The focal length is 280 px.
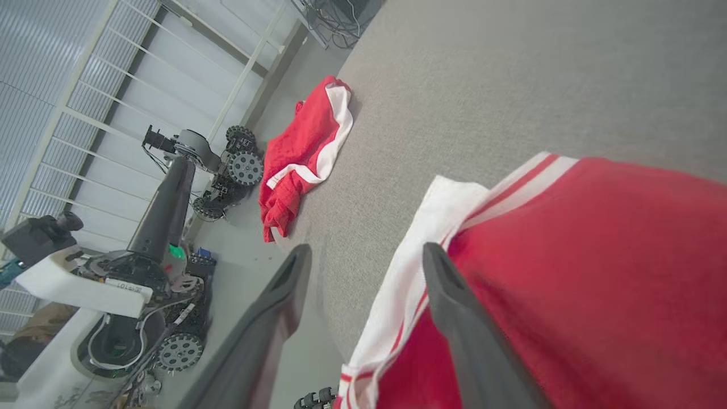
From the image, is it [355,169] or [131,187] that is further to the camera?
[131,187]

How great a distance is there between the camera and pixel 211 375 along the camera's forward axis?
5.6 centimetres

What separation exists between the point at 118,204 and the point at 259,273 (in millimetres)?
1649

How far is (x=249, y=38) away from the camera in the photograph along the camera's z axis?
6.890 feet

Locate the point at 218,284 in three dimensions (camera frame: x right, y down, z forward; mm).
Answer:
(-772, 434, 1509)

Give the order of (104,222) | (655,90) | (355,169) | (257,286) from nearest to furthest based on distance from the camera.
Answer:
(655,90)
(355,169)
(257,286)
(104,222)

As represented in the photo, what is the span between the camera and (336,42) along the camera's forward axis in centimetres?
163.2

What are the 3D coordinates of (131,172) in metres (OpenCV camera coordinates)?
(-1.680, -0.234, 2.010)

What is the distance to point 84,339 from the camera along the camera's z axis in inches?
8.56

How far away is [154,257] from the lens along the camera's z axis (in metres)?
0.207

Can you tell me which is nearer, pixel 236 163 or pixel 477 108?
pixel 477 108

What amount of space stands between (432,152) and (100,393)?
349 mm

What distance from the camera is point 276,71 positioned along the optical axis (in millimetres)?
2247

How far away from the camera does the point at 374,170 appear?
0.280 m

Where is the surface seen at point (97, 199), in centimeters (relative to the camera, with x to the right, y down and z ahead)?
(-190.6, -3.8, 197.0)

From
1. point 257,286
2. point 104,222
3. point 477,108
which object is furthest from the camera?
point 104,222

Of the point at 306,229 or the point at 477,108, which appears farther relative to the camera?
the point at 306,229

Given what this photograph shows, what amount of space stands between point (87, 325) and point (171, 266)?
0.288ft

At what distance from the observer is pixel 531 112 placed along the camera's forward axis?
178 millimetres

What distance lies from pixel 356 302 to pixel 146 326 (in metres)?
0.185

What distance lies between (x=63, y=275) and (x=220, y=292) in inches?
56.60

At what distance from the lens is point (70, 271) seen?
176 mm

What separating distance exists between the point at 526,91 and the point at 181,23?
2378 mm
